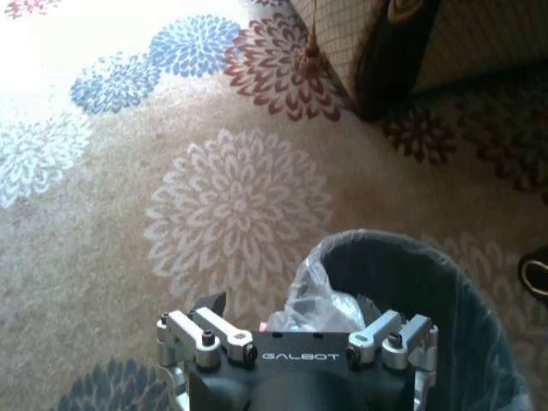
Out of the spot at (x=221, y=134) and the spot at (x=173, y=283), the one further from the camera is the spot at (x=221, y=134).
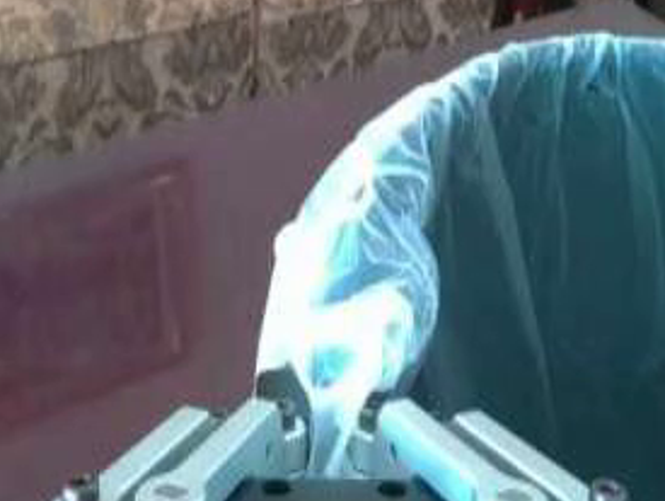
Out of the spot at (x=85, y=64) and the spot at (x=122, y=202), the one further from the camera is the spot at (x=85, y=64).
